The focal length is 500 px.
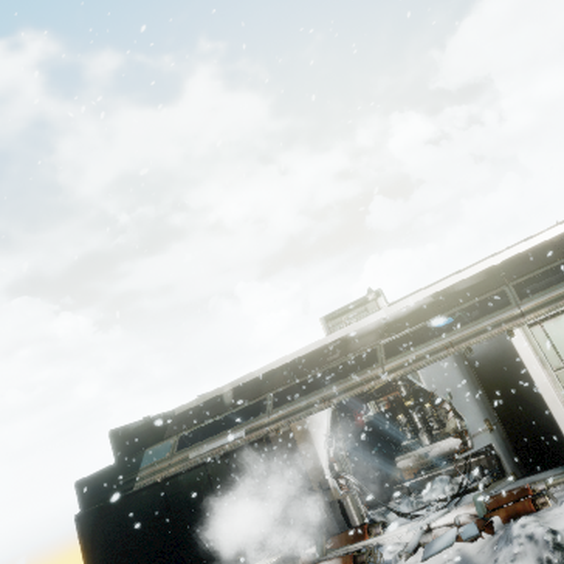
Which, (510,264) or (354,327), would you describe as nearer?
(510,264)

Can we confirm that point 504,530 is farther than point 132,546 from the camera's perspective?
No

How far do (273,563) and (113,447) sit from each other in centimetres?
810

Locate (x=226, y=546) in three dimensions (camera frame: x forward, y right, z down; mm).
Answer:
(14352, -1417, 6675)

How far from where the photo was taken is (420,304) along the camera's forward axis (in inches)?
580

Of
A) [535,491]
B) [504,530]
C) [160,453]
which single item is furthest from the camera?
[160,453]

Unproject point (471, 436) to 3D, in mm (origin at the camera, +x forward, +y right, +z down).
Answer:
(11178, 4039, 3153)

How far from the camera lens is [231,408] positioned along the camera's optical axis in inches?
665

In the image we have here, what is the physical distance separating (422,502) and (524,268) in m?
6.24

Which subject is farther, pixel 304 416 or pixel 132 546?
pixel 132 546

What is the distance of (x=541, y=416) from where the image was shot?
11.1 metres

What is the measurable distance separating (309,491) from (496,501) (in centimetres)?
471

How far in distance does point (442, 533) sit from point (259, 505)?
514 centimetres

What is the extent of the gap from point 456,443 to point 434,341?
22.8 ft

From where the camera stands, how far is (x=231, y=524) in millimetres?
14292

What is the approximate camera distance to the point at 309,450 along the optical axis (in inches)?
513

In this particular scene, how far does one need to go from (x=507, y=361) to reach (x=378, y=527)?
15.0 ft

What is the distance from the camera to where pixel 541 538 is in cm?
815

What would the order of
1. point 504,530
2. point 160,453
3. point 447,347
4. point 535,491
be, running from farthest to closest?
point 160,453 > point 447,347 > point 535,491 > point 504,530

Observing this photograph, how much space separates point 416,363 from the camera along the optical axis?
12.5m

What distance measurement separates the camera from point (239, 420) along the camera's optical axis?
878 inches

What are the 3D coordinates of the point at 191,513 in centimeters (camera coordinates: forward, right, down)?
(1487, -245, 610)

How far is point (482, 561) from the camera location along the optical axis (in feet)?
30.1
